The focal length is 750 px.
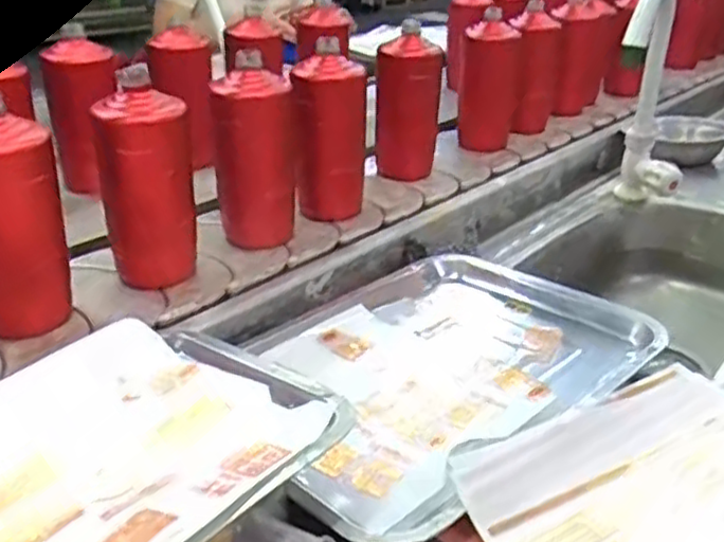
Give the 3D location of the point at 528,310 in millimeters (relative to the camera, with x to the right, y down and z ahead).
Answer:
(156, 37, 700)

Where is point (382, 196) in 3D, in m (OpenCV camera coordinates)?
(0.026, -0.093, 0.928)

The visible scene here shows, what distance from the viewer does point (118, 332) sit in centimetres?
55.6

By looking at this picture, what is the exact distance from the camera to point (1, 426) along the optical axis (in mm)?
468

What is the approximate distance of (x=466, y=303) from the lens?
2.331 ft

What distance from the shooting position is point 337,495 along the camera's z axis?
479 mm

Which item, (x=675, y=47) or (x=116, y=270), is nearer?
(x=116, y=270)

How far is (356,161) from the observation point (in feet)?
2.77

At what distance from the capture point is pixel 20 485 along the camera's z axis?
424mm

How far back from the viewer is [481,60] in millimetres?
1120

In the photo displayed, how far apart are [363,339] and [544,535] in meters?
0.26

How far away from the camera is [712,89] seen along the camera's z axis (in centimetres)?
157.2

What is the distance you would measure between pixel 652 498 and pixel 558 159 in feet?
2.06

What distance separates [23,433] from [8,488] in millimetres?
49

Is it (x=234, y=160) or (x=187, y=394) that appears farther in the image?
(x=234, y=160)

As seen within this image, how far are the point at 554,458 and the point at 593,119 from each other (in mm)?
878

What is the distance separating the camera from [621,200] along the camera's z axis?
997 mm

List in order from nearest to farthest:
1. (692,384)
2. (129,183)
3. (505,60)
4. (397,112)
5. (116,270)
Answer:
(692,384)
(129,183)
(116,270)
(397,112)
(505,60)

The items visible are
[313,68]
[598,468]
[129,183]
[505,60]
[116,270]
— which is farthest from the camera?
[505,60]

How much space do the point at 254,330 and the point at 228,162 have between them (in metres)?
0.19

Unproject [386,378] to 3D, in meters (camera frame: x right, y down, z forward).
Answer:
(0.020, 0.087, 0.601)

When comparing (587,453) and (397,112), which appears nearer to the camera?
(587,453)

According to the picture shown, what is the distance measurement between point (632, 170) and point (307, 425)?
67.1cm
